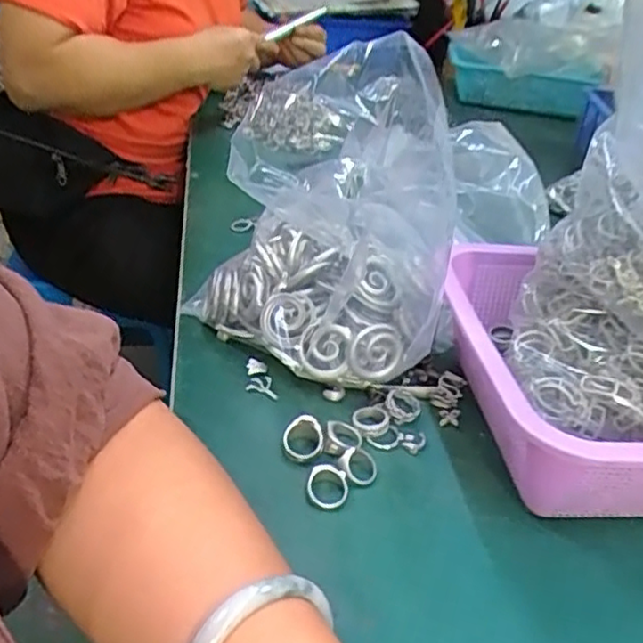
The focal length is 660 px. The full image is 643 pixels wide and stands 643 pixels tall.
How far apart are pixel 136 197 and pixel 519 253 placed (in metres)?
0.58

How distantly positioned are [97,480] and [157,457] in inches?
1.05

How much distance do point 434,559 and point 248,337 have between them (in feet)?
0.65

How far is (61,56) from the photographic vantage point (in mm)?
727

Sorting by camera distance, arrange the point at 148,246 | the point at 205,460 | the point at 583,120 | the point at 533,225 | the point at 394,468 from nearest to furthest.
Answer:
the point at 205,460 → the point at 394,468 → the point at 533,225 → the point at 148,246 → the point at 583,120

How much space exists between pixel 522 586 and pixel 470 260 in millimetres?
233

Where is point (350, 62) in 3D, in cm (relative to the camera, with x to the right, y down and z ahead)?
(1.6, -14.6, 37.3)

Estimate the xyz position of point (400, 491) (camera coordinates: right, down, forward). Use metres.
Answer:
(0.046, 0.098, 0.383)

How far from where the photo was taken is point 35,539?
26.1cm

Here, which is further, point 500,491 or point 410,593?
point 500,491

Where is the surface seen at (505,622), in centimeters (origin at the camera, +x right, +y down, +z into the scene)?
(8.8, 14.4, 31.6)

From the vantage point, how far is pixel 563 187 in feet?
2.48

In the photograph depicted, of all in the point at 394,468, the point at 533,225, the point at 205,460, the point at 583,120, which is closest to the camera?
the point at 205,460

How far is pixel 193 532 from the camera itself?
262 mm

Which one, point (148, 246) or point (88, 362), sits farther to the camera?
point (148, 246)

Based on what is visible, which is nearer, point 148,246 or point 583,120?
point 148,246

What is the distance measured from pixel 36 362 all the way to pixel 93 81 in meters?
0.60

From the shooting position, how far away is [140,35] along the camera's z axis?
2.481ft

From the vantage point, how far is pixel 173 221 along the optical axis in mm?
908

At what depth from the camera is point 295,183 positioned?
385 millimetres

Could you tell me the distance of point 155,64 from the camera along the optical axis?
76.4 cm

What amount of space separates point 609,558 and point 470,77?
918mm

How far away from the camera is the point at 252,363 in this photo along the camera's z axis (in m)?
0.46
